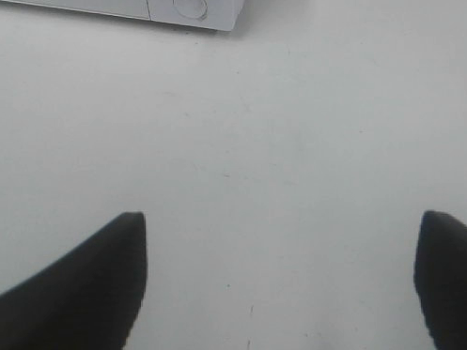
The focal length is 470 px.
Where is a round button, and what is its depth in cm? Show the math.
Position in the image: (191, 5)
Edge pixels: (173, 1), (207, 8)
Span in pixels = √((207 − 173)² + (8 − 1)²) = 35 px
Physical span ≈ 3.6 cm
Depth = focal length × physical span / span in pixels = 470 × 3.6 / 35 = 48.3 cm
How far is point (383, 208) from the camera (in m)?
0.41
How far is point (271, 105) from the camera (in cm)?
47.5
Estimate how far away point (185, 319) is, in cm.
34.1
